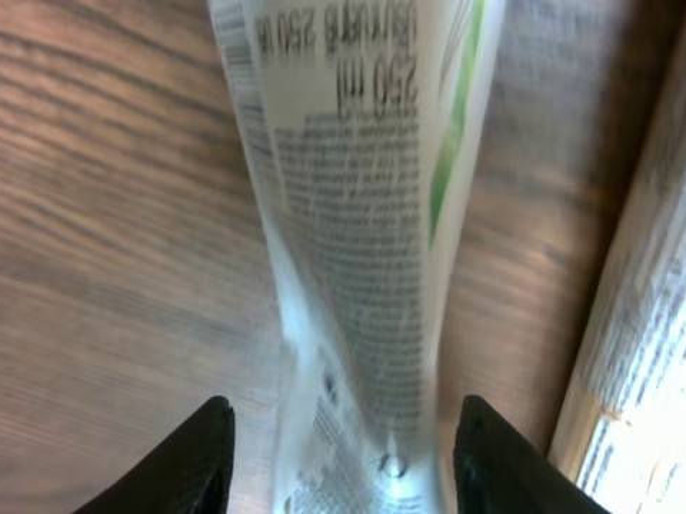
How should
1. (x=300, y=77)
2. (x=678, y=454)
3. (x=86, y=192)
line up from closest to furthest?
(x=300, y=77), (x=678, y=454), (x=86, y=192)

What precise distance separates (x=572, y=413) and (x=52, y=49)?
153 mm

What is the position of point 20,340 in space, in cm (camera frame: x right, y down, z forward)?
(-10.3, 2.7, 14.6)

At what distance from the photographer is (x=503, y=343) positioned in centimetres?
13.2

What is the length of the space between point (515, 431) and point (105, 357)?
0.126 meters

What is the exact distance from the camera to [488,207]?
0.117 metres

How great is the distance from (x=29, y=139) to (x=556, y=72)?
5.11 inches

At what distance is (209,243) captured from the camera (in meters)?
0.126

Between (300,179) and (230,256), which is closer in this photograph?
(300,179)

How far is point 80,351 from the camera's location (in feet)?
0.477

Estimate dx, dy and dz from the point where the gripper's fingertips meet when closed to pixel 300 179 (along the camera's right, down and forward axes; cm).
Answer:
(-0.4, -4.6, -2.6)

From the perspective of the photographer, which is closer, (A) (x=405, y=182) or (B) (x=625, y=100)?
(A) (x=405, y=182)

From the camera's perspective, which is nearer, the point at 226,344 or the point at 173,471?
the point at 173,471

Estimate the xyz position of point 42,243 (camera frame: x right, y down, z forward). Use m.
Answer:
(-0.086, -0.004, 0.130)

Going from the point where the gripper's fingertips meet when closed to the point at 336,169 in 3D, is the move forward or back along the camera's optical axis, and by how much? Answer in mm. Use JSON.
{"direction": "back", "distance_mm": 29}

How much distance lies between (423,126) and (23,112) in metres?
0.107

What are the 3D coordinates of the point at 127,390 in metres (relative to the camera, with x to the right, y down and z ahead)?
(-0.071, 0.044, 0.151)

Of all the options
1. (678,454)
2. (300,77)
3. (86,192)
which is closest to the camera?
(300,77)

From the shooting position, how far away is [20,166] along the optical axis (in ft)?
0.398

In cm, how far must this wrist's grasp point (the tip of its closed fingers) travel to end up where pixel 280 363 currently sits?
4.9

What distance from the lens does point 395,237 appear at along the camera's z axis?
7.0 centimetres

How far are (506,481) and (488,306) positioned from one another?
0.070 meters

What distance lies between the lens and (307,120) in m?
0.064

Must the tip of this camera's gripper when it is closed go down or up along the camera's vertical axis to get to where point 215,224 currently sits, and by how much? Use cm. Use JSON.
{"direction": "up", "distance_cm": 4.3}

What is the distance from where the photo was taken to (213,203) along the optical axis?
12.1cm

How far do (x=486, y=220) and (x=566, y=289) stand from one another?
0.030 meters

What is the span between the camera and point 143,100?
112mm
